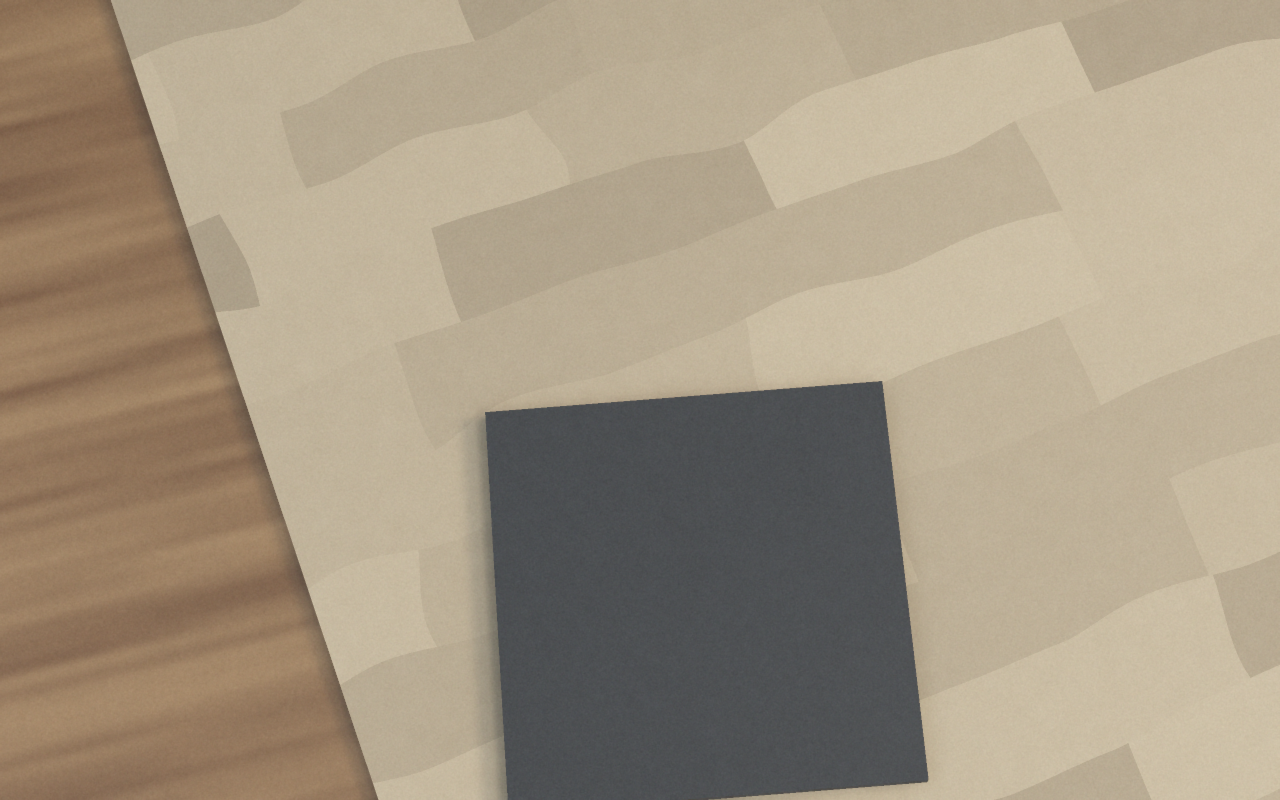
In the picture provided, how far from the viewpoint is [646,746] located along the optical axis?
0.32 m

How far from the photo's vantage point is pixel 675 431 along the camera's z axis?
338mm

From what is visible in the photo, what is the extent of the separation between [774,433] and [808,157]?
4.8 cm

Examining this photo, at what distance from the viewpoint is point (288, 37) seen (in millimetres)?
362

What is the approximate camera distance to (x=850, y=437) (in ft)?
1.11

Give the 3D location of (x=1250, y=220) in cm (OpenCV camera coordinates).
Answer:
(9.7, -2.9, 35.0)

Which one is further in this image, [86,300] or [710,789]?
[86,300]

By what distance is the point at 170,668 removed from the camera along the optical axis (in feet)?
1.09

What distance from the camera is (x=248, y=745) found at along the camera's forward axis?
12.93 inches

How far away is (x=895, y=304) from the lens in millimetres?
346

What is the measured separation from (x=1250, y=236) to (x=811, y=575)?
9.0 cm

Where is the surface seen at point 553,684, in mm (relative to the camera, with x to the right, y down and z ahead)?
(-13, 42, 327)

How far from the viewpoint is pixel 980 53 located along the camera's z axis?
0.36 meters

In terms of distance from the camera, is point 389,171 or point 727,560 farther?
point 389,171

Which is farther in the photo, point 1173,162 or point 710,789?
point 1173,162

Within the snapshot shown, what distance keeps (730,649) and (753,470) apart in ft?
0.09

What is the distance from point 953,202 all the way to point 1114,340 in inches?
1.32
